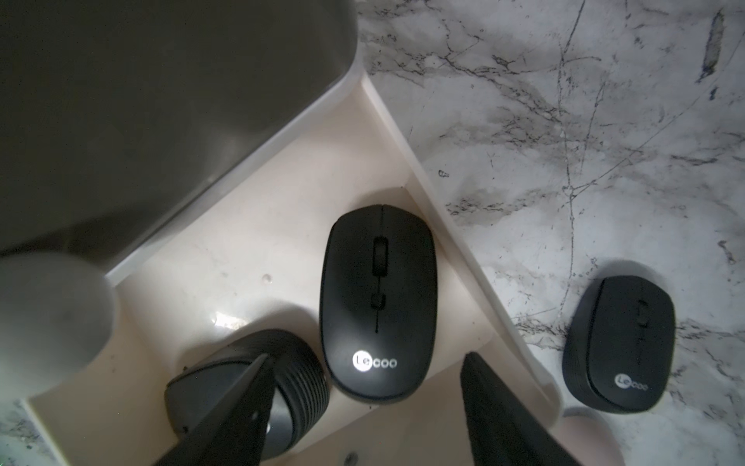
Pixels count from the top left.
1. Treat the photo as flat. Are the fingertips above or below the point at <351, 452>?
above
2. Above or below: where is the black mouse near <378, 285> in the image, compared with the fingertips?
above
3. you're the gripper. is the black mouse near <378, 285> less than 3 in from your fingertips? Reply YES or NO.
YES
